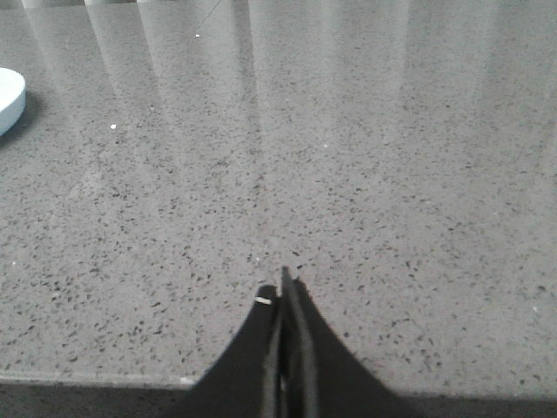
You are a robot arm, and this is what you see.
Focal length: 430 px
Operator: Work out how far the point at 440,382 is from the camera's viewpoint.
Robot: 14.2cm
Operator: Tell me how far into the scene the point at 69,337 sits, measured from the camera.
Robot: 16.6cm
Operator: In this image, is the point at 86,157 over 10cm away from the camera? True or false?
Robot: true
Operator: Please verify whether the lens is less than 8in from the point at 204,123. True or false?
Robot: false
